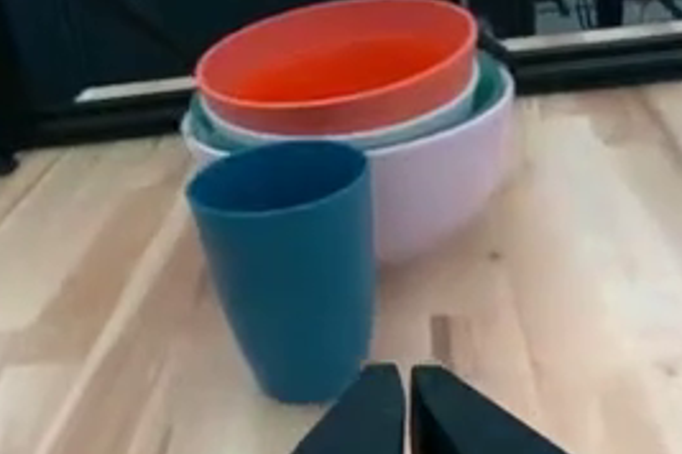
**Question:** Across, is the blue cup bigger than 0.036 metres? Return a boolean.
**Answer:** true

**Question:** Can you estimate how long the blue cup is? [m] Roughly is fine.
**Answer:** 0.12 metres

**Question:** Which one is closer to the lens, the blue cup or the red bowl, in this image?
**Answer:** the blue cup

